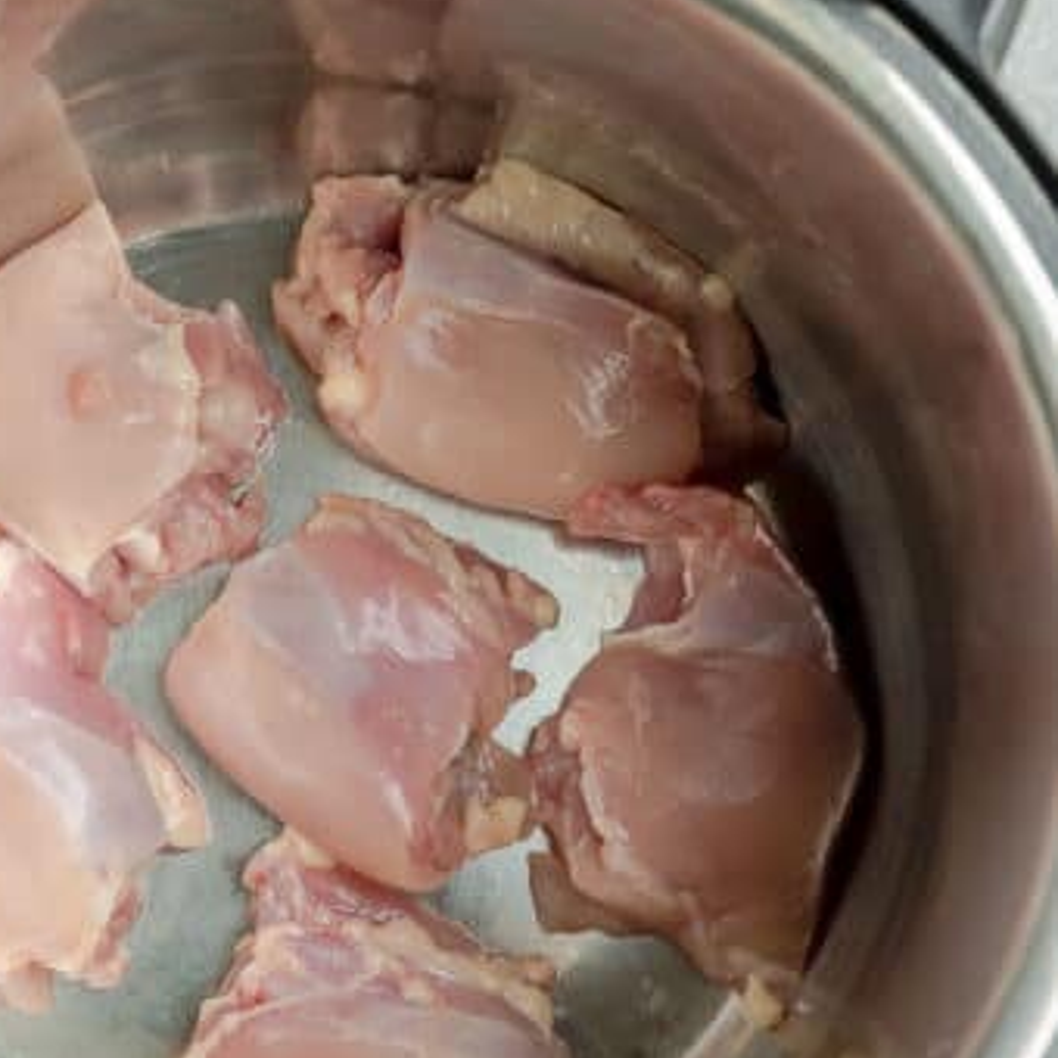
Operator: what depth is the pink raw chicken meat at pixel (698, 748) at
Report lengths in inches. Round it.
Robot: About 27 in
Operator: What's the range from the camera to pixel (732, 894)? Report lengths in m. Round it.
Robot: About 0.68 m
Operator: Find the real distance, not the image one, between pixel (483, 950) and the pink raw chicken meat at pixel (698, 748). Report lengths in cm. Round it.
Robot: About 7 cm
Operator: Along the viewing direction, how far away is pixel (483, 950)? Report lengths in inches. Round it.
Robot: About 28 in
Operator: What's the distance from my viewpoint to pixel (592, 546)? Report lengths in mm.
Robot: About 715 mm
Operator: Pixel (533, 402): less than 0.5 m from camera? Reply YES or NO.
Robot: NO
